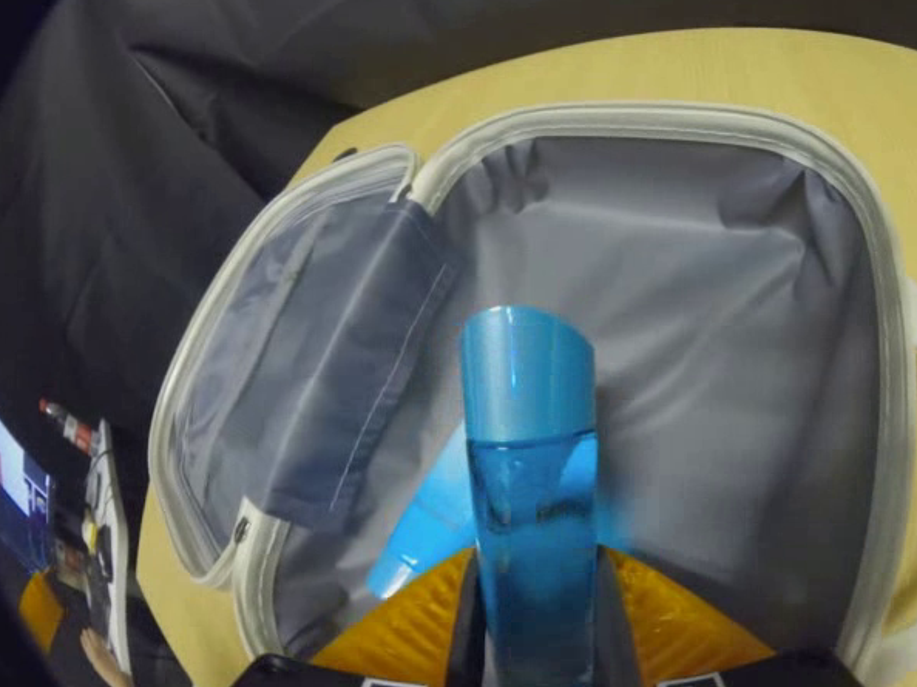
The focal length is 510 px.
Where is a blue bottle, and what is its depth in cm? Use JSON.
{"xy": [545, 633], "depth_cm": 12.6}
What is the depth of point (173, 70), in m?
0.38
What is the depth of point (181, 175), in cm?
53.6
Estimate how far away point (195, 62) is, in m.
0.39
